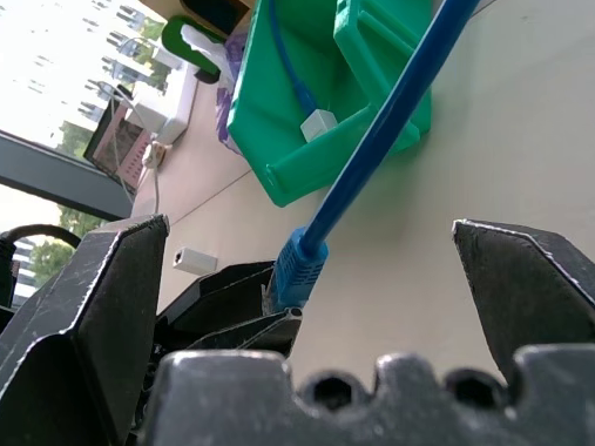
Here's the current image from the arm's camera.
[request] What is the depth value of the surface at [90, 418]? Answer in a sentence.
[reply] In this image, the depth of the surface at [90, 418] is roughly 0.064 metres.
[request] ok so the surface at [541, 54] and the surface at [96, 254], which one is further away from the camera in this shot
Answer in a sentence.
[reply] Of the pair the surface at [541, 54] and the surface at [96, 254], the one farther out is the surface at [541, 54].
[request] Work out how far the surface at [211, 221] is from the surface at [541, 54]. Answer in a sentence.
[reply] The direct distance between the surface at [211, 221] and the surface at [541, 54] works out to 0.351 metres.
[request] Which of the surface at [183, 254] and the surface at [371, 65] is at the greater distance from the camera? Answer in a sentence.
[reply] Seen from the camera, of the surface at [183, 254] and the surface at [371, 65] the further one is the surface at [183, 254].
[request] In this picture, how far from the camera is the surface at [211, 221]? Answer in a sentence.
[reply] The image puts the surface at [211, 221] at a depth of 0.494 metres.
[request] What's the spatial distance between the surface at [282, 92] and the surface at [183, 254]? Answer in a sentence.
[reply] The Euclidean distance from the surface at [282, 92] to the surface at [183, 254] measures 0.181 metres.
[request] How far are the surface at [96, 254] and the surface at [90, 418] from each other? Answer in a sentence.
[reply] The direct distance between the surface at [96, 254] and the surface at [90, 418] works out to 0.024 metres.
